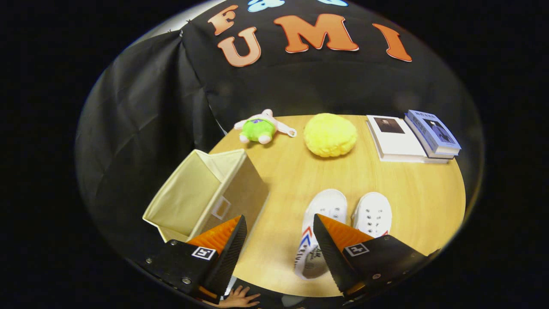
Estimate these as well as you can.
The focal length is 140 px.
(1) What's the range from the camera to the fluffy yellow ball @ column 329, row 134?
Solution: Its depth is about 34.5 cm.
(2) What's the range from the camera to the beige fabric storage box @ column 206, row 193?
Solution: Its depth is about 33.9 cm.
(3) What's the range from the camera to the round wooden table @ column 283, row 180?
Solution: Its depth is about 38.7 cm.
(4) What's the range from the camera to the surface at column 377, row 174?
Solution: Its depth is about 30.7 cm.
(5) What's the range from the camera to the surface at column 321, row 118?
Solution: Its depth is about 39.9 cm.
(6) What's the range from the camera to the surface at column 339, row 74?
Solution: Its depth is about 49.9 cm.
